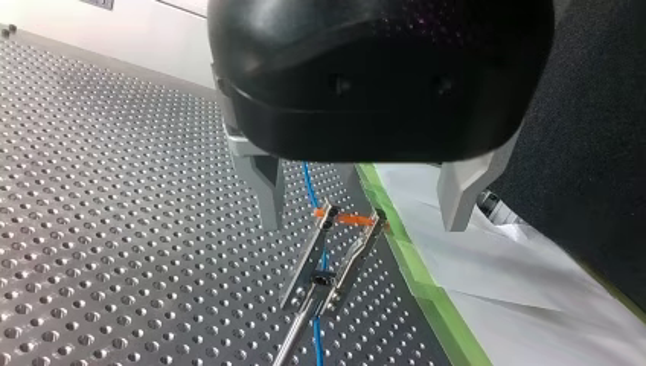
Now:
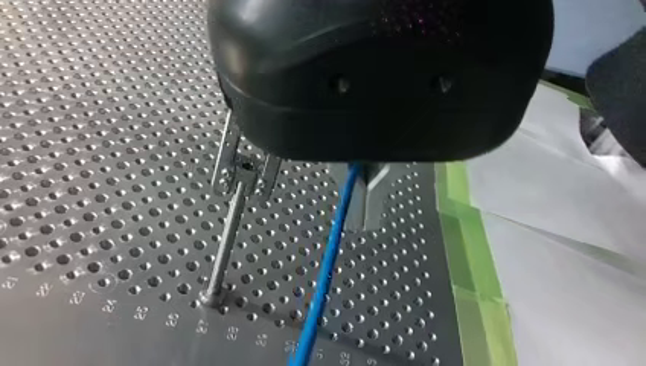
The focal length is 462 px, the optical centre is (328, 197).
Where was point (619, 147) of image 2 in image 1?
[514, 215]
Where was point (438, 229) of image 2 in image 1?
[420, 314]
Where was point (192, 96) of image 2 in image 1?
[147, 207]
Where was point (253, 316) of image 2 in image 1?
out of view
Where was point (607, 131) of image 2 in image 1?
[500, 203]
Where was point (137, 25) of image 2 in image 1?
[63, 134]
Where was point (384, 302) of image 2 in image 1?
out of view
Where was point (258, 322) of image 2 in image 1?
out of view
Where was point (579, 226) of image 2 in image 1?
[519, 291]
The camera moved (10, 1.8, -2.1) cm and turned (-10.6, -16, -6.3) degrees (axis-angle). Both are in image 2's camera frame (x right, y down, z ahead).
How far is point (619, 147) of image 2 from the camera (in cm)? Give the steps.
Match in image 1: (514, 215)
Lens distortion: small
With the camera's turn undone = (514, 215) rotated by (10.6, 16, 6.3) degrees = (691, 156)
Shift in x = 691 - 619 = 72 px
Pixels from centre = 691 - 328 = 363 px
Depth = (focal length · move right - pixels from centre · move ahead) / shift = (462 · 10 - 363 · (-2.1)) / 72 = (4620 - (-762.3)) / 72 = 5382.3 / 72 = 74.8 cm
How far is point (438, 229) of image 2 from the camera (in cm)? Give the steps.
Match in image 1: (420, 314)
Lens distortion: small
With the camera's turn undone = (420, 314) rotated by (10.6, 16, 6.3) degrees = (550, 250)
Shift in x = 550 - 438 = 112 px
Pixels from centre = 550 - 328 = 222 px
Depth = (focal length · move right - pixels from centre · move ahead) / shift = (462 · 10 - 222 · (-2.1)) / 112 = (4620 - (-466.2)) / 112 = 5086.2 / 112 = 45.4 cm
